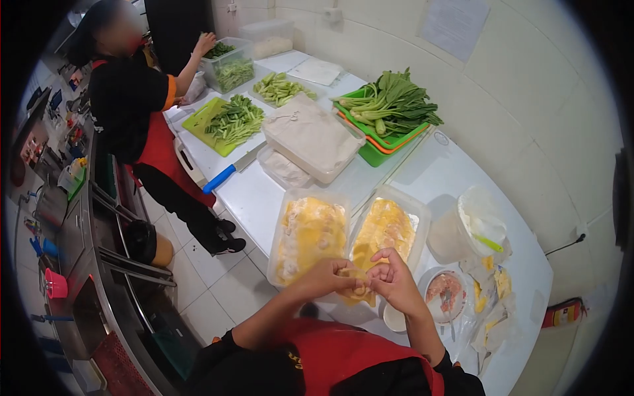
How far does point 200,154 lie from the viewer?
23.93 inches

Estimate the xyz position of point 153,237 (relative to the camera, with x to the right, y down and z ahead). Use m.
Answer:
(-1.140, 0.262, 1.044)

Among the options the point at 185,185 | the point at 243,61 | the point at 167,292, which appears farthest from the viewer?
the point at 167,292

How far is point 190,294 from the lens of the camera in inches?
45.50

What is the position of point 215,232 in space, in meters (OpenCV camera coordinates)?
(-0.713, 0.227, 1.262)

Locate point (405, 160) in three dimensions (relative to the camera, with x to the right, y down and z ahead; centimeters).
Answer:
(29.9, -13.6, 65.5)

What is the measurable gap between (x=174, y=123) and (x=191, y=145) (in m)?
0.20

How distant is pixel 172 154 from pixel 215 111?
24.9 centimetres

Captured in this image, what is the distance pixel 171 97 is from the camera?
0.42 m

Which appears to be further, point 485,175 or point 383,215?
point 485,175

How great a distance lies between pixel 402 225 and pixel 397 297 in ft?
0.89

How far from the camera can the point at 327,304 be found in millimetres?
438

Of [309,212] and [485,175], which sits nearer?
[309,212]

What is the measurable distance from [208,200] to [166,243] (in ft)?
2.61

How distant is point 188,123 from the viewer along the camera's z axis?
26.35 inches

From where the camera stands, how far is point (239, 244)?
4.506 ft

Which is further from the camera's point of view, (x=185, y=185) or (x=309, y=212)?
(x=185, y=185)

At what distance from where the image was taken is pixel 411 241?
0.52 metres

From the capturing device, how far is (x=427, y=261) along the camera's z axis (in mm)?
497

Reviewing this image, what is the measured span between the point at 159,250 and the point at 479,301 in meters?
1.79

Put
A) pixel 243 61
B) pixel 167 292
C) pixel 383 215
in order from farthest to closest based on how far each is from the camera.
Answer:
pixel 167 292
pixel 243 61
pixel 383 215

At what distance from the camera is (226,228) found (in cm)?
141.4

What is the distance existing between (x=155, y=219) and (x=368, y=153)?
73.98 inches
